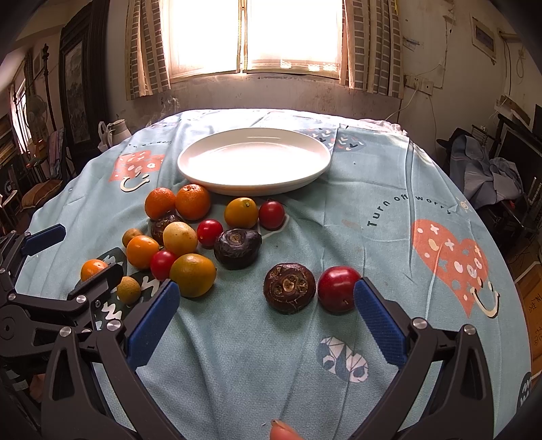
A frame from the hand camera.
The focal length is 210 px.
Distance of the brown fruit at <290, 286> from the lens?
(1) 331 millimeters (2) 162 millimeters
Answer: 2
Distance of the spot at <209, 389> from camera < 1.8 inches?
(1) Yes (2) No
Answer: 2
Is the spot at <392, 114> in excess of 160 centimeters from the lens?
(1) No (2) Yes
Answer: 1
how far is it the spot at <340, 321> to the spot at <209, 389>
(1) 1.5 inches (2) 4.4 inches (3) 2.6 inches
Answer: 2
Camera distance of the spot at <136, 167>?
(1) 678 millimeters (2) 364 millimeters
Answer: 2
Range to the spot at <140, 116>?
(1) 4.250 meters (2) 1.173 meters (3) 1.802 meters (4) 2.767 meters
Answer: 2
